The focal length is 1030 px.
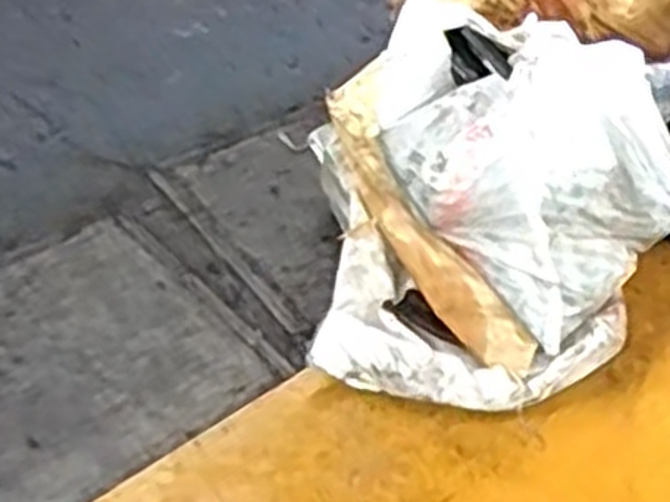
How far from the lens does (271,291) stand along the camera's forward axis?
4.413ft

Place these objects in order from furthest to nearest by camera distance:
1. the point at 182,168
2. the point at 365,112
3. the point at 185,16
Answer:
the point at 185,16 > the point at 182,168 > the point at 365,112

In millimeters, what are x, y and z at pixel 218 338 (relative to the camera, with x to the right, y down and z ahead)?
(-137, 104, 1284)

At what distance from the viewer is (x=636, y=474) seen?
1.134 metres

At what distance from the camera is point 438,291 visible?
1.234 meters

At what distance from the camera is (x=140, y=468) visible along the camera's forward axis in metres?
1.154

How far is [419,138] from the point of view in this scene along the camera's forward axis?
1233mm

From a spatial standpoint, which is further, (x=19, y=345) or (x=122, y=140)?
(x=122, y=140)

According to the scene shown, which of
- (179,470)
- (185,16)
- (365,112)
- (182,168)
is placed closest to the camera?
(179,470)

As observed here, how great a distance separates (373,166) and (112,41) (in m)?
0.627

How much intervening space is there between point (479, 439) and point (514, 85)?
415mm

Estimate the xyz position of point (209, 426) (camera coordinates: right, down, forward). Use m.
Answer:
(-0.137, 0.196, 1.198)

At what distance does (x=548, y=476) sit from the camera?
1.135m

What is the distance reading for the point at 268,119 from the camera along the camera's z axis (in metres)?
1.577

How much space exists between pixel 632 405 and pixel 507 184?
12.01 inches

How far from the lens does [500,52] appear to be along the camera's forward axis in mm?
1316

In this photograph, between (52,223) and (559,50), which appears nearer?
(559,50)

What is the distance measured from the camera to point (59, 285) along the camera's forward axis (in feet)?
4.374

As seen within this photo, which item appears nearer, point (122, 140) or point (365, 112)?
point (365, 112)

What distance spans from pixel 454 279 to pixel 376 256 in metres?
0.100

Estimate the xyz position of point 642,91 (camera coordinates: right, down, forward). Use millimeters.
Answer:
(405, -211, 1311)

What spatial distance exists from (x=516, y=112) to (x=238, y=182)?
45.0 centimetres

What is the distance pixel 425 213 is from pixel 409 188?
1.40 inches
